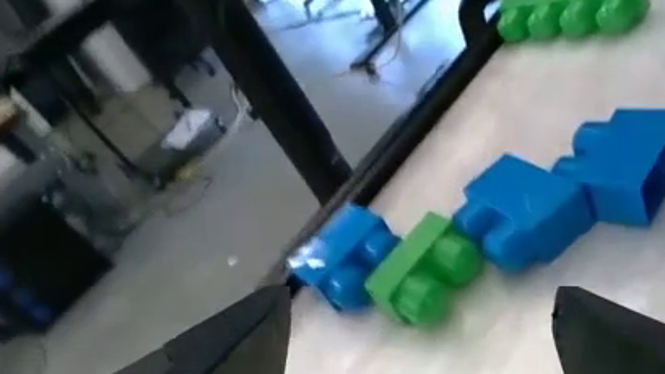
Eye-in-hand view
i need the depth for the blue block located at 525,213
(Unit: centimetres) Just the number. -> 29.2
Quick check: width of the blue block located at 525,213? (Unit: centimetres) Just the number. -> 6.8
Before I pick it up, is the green block located at 431,264 wider than 1.9 centimetres? -> yes
Estimate the actual length of the green block located at 431,264. (Unit: centimetres) Just the number. -> 6.2
